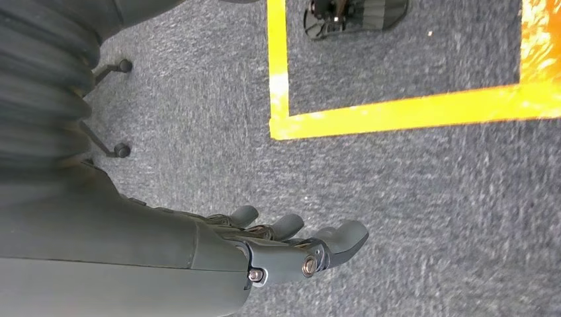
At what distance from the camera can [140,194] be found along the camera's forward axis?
49.46 inches

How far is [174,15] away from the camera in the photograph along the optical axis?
1064mm

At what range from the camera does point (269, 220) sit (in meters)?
0.88
